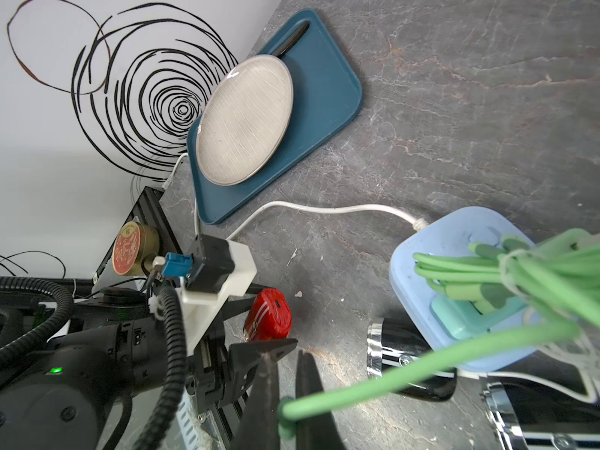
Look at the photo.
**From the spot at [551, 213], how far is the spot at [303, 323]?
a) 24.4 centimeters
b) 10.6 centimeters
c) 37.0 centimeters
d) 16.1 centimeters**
a

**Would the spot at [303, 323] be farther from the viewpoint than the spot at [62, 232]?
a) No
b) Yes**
a

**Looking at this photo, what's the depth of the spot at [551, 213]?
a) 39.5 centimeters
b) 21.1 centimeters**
b

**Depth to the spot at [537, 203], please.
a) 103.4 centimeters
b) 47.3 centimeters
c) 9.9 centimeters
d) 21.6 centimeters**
d

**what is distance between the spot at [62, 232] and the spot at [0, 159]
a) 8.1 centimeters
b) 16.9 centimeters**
b

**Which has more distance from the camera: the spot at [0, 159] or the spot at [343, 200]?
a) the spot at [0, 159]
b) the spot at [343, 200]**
a

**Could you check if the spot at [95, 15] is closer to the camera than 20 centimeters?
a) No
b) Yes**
a

